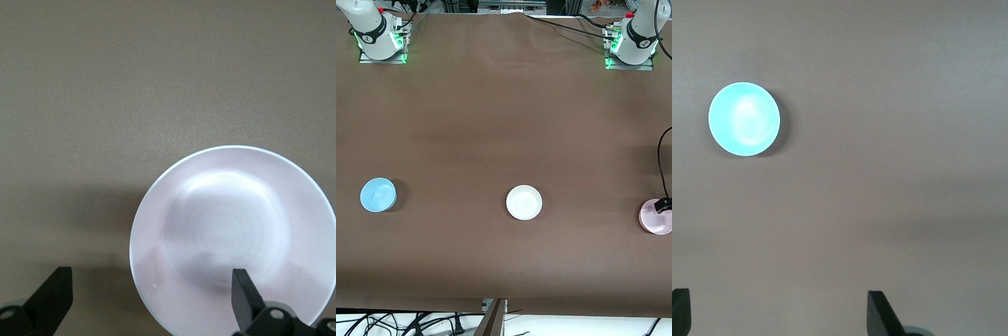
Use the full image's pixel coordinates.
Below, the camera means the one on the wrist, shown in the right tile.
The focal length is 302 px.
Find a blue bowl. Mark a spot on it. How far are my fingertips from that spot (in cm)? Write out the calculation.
Where the fingertips would meet: pixel (781, 297), depth ~ 16.4 cm
Blue bowl: pixel (743, 118), depth ~ 53.0 cm
Forward = object depth - fingertip depth = 53.0 - 16.4 = 36.6 cm
Right of the fingertips ~ -9.1 cm
Down from the fingertips ~ -18.2 cm
Distance = sqrt(forward**2 + right**2 + down**2) = sqrt(36.6**2 + (-9.1)**2 + (-18.2)**2) = 41.9 cm
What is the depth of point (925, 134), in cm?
52.7
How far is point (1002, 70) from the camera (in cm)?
49.9
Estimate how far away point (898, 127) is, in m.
0.527
